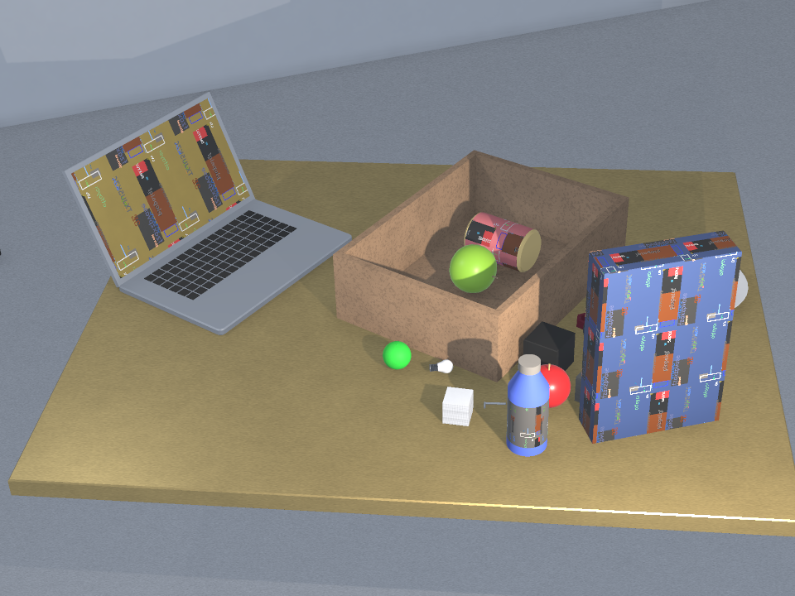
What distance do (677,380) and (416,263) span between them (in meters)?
0.569

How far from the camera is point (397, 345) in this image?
201.5 centimetres

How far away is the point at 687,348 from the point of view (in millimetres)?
1828

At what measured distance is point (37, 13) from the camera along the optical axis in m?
3.993

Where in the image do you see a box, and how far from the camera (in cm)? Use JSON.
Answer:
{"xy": [657, 334], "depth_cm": 180.1}

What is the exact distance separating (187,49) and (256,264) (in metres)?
2.122

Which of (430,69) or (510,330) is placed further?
(430,69)

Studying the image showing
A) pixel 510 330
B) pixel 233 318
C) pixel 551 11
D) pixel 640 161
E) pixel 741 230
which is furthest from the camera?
pixel 551 11

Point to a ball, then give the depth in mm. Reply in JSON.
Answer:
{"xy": [397, 355], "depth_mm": 2009}

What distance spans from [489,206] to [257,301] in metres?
0.465

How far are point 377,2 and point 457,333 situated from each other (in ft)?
8.411

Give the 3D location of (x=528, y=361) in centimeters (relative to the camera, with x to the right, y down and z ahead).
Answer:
(17.5, 8.5, 180.7)

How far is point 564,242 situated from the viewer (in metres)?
2.310

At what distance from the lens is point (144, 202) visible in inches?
89.22

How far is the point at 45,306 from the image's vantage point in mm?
3336

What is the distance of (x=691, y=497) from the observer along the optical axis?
1.791 m

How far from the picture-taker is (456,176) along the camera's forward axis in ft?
7.551

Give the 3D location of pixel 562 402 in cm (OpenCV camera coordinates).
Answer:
(23.7, 15.0, 193.6)

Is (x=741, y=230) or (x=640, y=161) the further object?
(x=640, y=161)
